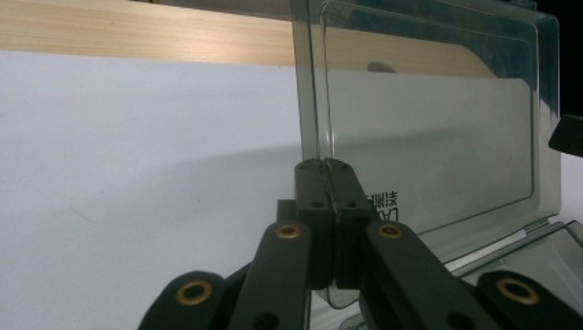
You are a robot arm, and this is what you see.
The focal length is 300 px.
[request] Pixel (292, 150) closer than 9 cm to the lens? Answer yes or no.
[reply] No
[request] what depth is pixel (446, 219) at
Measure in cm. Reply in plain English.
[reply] The estimated depth of pixel (446, 219) from the camera is 18.7 cm.
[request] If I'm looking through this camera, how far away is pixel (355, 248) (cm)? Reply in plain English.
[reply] In this image, the depth of pixel (355, 248) is roughly 7.8 cm.
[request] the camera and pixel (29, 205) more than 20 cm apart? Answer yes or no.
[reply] No
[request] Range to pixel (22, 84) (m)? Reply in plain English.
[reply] Looking through the camera, pixel (22, 84) is about 0.156 m away.
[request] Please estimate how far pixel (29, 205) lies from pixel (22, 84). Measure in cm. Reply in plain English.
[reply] As the crow flies, pixel (29, 205) to pixel (22, 84) is 7.2 cm.
